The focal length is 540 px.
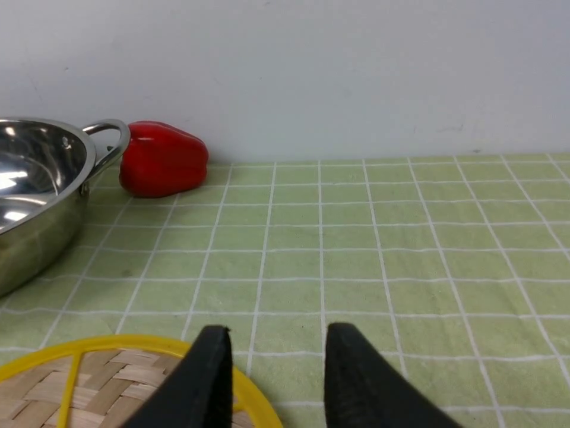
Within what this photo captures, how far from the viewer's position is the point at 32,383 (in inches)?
12.47

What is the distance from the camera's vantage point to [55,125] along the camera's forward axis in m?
0.491

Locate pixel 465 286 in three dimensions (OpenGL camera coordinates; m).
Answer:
(0.131, -0.053, -0.398)

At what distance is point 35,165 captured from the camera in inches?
20.48

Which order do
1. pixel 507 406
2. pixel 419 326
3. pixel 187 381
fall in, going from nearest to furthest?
pixel 187 381 < pixel 507 406 < pixel 419 326

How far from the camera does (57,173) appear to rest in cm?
50.9

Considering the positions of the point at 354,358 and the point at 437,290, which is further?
the point at 437,290

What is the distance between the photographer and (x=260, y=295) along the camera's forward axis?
1.331 feet

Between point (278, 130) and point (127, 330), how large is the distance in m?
0.281

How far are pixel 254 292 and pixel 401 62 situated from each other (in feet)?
0.894

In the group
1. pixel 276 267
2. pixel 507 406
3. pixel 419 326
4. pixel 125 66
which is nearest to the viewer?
pixel 507 406

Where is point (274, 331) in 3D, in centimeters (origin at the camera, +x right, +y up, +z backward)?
(-0.7, -8.1, -37.1)

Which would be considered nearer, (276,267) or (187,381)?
(187,381)

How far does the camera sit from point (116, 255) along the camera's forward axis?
461 millimetres

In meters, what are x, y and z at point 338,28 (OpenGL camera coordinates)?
(0.049, 0.173, -0.513)

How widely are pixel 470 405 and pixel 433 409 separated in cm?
25.5

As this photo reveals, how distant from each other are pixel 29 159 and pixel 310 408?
374 millimetres

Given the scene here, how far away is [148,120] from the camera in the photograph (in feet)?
1.900

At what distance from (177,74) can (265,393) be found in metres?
0.349

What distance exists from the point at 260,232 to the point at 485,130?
26.1 centimetres

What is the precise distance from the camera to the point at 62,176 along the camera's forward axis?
50.5 centimetres

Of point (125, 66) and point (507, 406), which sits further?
point (125, 66)

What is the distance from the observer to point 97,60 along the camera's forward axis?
0.545 m
